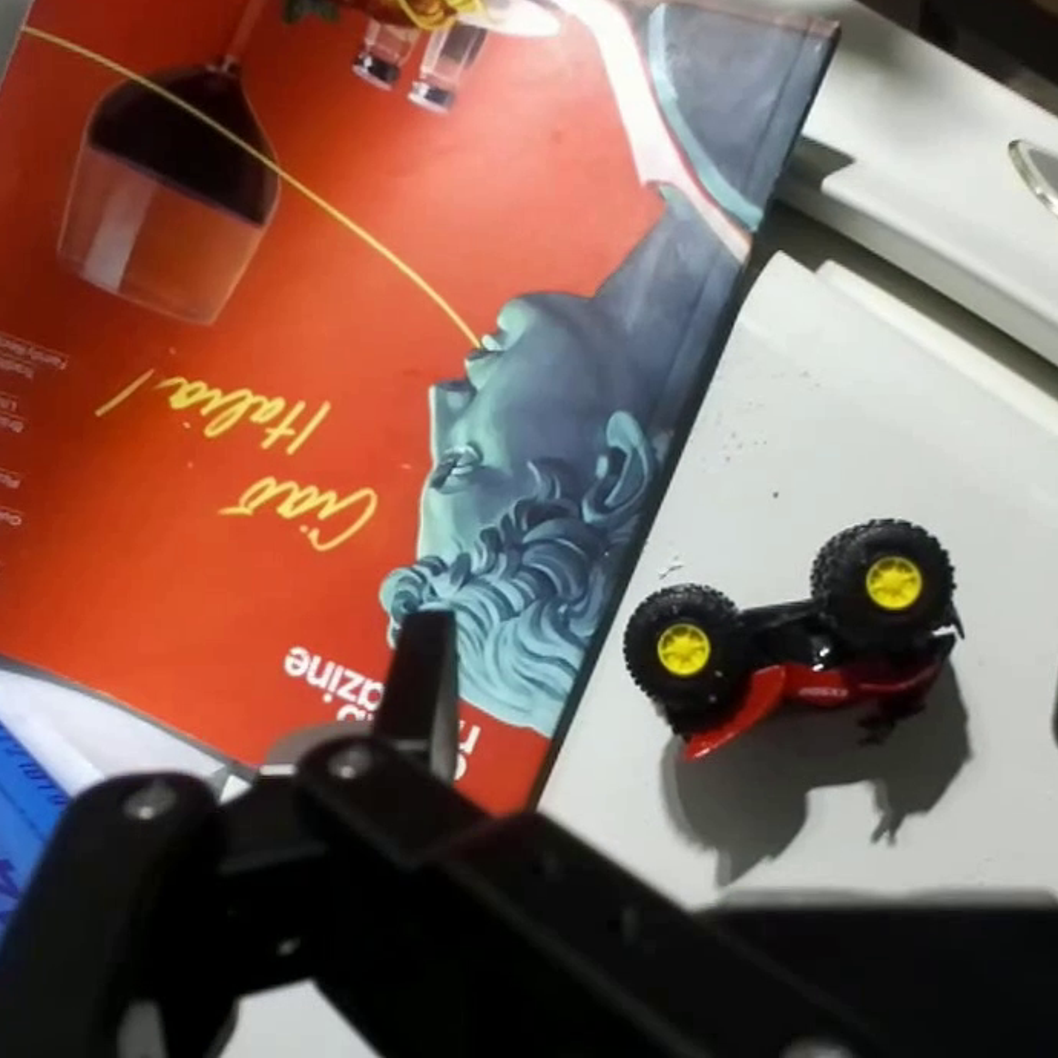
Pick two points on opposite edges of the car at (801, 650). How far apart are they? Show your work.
Actual size: about 7.5 cm
Edge pixels: (652, 700), (952, 601)
Size in pixels = sqrt((952 - 652)^2 + (700 - 601)^2) = 316 px
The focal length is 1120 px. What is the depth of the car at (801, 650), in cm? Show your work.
Distance = focal length * actual size / size in pixels = 1120 * 7.5 / 316 = 26.6 cm
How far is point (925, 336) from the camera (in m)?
0.371
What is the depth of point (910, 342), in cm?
33.8
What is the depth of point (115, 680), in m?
0.351
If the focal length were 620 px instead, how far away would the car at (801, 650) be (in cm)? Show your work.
Distance = focal length * actual size / size in pixels = 620 * 7.5 / 316 = 14.7 cm
